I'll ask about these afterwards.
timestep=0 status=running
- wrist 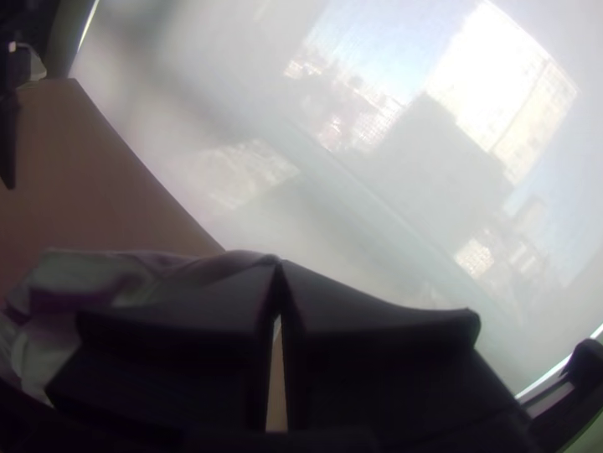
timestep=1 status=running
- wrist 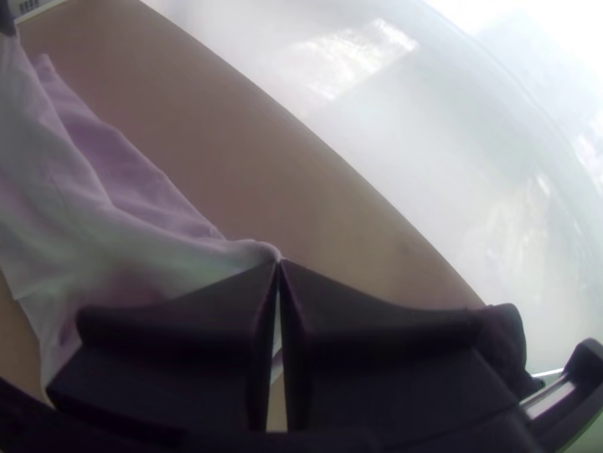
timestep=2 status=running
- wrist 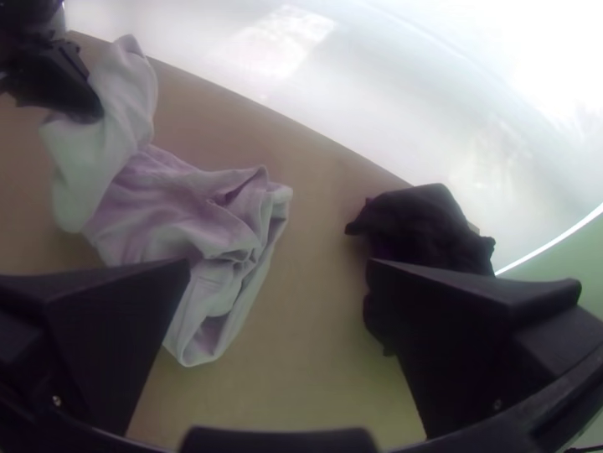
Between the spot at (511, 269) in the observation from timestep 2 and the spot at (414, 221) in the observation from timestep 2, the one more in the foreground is the spot at (414, 221) in the observation from timestep 2.
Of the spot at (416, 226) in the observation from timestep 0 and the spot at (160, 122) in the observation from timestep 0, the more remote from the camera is the spot at (160, 122) in the observation from timestep 0.
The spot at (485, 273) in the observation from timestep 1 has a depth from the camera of 0.416 m.
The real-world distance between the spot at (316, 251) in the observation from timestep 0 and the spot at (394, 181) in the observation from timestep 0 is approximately 0.205 m.
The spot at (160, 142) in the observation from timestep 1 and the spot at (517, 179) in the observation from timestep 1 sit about 0.478 m from each other.
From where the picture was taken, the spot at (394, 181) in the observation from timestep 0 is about 0.475 m away.
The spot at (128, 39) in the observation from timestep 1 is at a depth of 0.350 m.
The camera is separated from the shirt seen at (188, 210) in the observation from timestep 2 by 0.338 m.
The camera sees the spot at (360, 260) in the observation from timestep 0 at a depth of 0.544 m.
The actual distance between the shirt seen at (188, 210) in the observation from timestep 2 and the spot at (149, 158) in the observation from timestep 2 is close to 0.127 m.
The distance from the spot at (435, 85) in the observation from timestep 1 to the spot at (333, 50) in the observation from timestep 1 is 0.169 m.
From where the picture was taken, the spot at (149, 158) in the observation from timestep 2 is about 0.381 m away.
